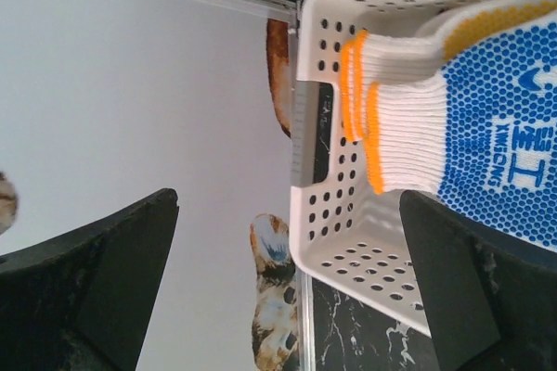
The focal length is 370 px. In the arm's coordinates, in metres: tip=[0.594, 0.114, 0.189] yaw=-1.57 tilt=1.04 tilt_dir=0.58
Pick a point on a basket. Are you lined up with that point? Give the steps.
Basket: at (347, 236)
Where the gripper would land, going straight down: (418, 171)
Offset right in the image ≈ -0.077 m
Offset up in the image ≈ -0.066 m
Image right, in the arm's axes = (cos(yaw), sin(yaw)) = (cos(-1.57), sin(-1.57)) = (0.001, -1.000)
Image up, in the arm's axes = (-sin(yaw), cos(yaw)) = (1.000, 0.001)
Move = offset right * image right + offset up * image up = -0.077 * (0.001, -1.000) + (-0.066) * (1.000, 0.001) = (-0.066, 0.077) m
Target = tip + move = (0.594, 0.114) + (-0.066, 0.077) = (0.528, 0.191) m
Distance to move = sqrt((-0.066)^2 + 0.077^2) = 0.101 m
Lined up (within 0.02 m)? 0.101 >= 0.02, so no
